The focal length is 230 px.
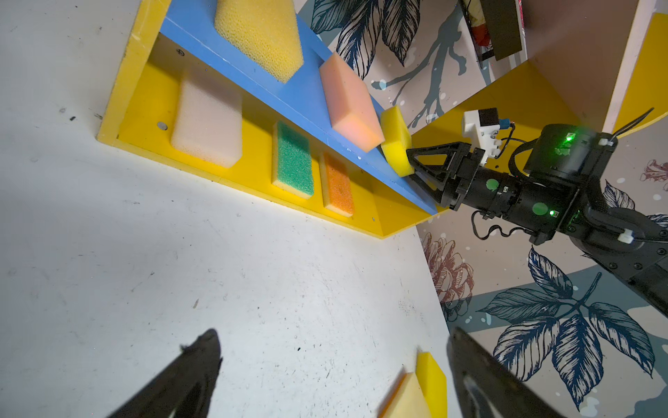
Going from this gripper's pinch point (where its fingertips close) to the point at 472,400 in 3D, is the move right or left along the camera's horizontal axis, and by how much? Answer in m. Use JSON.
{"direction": "right", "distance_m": 0.048}

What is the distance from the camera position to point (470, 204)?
1.113ft

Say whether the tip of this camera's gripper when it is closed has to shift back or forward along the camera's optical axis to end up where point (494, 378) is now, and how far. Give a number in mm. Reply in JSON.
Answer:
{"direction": "back", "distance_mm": 26}

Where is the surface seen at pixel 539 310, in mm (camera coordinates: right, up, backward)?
(524, -254, -595)

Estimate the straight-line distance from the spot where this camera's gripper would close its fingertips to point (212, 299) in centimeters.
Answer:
19.3

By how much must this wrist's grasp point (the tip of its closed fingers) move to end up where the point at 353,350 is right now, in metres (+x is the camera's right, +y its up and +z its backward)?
(0.033, -0.158, -0.263)

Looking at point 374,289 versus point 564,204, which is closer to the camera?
point 564,204

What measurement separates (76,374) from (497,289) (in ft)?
2.704

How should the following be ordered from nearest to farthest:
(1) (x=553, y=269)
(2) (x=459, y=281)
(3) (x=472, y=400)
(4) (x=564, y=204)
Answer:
(3) (x=472, y=400), (4) (x=564, y=204), (1) (x=553, y=269), (2) (x=459, y=281)

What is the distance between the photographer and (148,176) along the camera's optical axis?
239 millimetres

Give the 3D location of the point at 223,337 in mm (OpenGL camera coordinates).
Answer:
(-108, -123, -232)

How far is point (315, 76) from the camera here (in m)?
0.291

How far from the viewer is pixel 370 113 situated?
0.993ft

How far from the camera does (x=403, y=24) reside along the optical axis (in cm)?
49.5

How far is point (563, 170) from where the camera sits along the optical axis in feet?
0.931

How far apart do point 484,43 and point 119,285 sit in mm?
552

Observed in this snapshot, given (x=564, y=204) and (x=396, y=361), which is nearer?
(x=564, y=204)

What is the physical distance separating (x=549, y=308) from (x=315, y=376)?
63.2 centimetres

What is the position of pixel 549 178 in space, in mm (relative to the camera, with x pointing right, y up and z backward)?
(271, 30, -293)

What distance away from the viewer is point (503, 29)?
0.359 meters

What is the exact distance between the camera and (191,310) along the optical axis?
8.70 inches

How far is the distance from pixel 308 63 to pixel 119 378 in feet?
1.085

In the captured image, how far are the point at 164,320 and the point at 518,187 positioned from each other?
425mm

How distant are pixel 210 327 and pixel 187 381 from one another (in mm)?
180

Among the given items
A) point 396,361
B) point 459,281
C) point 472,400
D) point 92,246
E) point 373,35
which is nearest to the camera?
point 472,400

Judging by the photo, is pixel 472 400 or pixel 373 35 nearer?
pixel 472 400

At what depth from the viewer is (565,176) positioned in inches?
11.18
